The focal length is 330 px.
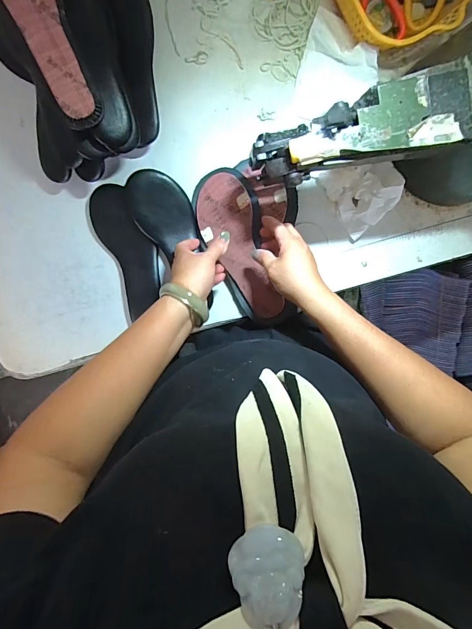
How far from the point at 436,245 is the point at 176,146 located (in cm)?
46.1

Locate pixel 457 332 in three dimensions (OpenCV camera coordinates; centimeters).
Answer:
(71.9, 5.9, 108.9)

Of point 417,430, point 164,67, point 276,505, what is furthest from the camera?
point 164,67

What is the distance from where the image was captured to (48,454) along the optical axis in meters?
0.297

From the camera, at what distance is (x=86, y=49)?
38.9cm

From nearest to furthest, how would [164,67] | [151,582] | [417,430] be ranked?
[151,582] < [417,430] < [164,67]

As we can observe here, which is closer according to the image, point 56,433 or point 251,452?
point 251,452

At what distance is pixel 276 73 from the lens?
50.8 centimetres

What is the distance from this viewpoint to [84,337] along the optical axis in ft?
1.828

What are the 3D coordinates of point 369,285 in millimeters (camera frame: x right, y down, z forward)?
(517, -111, 1297)

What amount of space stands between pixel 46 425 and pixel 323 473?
0.268m

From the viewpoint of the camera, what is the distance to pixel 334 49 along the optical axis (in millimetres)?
483

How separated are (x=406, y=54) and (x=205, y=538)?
67.7cm

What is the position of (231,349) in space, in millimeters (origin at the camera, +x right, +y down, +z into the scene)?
(-5, 39, 372)

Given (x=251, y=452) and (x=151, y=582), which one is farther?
(x=251, y=452)

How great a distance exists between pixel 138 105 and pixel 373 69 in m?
0.340

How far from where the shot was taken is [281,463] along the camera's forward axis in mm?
178

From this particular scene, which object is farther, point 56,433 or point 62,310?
point 62,310

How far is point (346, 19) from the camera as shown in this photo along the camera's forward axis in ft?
1.592

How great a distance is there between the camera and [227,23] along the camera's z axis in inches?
19.36

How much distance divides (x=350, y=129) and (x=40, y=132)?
40.4 cm

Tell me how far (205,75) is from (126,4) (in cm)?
12.7

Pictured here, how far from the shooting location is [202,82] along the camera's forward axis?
50.5cm
